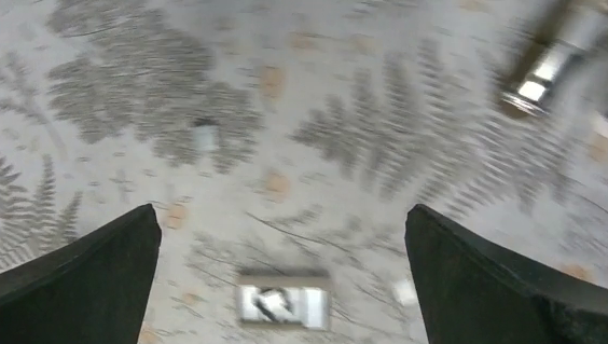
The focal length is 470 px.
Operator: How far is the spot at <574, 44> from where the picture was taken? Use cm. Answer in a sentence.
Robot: The range from the camera to the spot at <574, 44> is 22 centimetres.
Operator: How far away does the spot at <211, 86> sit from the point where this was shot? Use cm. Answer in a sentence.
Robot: Seen from the camera, the spot at <211, 86> lies at a depth of 25 centimetres.
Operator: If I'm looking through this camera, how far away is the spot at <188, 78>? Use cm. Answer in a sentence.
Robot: The distance from the camera to the spot at <188, 78> comes out to 25 centimetres.
